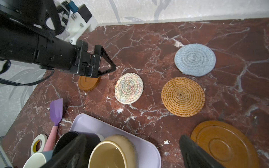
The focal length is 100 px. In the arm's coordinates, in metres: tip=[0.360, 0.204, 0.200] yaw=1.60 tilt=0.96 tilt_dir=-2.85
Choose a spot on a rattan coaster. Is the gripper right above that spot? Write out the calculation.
Rattan coaster: at (183, 96)
Spot straight below the gripper: (154, 135)
Offset right in the image ≈ 0.089 m
Offset up in the image ≈ 0.089 m
Image right, in the arm's axes = (cos(yaw), sin(yaw)) = (cos(1.60), sin(1.60)) = (-0.029, 1.000)
Image up, in the arm's axes = (-sin(yaw), cos(yaw)) = (-1.000, -0.029)
Move = offset right × image right + offset up × image up = 0.089 × (-0.029, 1.000) + 0.089 × (-1.000, -0.029) = (-0.092, 0.086) m
New position = tip + move = (0.360, 0.204) + (-0.092, 0.086) = (0.268, 0.290) m
Distance to move = √((-0.092)² + 0.086²) = 0.126 m
Lined up (within 0.02 m)? 0.126 ≥ 0.02, so no
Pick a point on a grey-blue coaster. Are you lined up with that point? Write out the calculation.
Grey-blue coaster: at (195, 59)
Spot straight below the gripper: (154, 135)
Offset right in the image ≈ 0.145 m
Offset up in the image ≈ 0.192 m
Image right, in the arm's axes = (cos(yaw), sin(yaw)) = (cos(1.60), sin(1.60)) = (-0.029, 1.000)
Image up, in the arm's axes = (-sin(yaw), cos(yaw)) = (-1.000, -0.029)
Move = offset right × image right + offset up × image up = 0.145 × (-0.029, 1.000) + 0.192 × (-1.000, -0.029) = (-0.196, 0.139) m
New position = tip + move = (0.360, 0.204) + (-0.196, 0.139) = (0.164, 0.343) m
Distance to move = √((-0.196)² + 0.139²) = 0.240 m
Lined up (within 0.02 m)? 0.240 ≥ 0.02, so no
